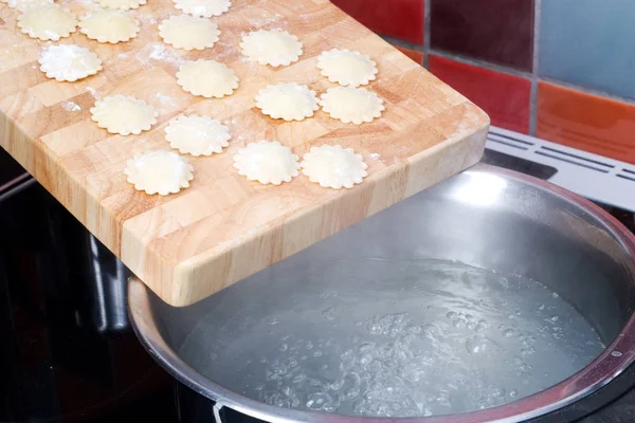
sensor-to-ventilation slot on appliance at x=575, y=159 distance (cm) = 122.3
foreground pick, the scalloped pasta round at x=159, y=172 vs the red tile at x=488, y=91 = scalloped pasta round
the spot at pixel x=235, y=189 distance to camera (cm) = 98.9
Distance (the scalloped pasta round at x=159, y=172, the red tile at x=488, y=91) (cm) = 41.6
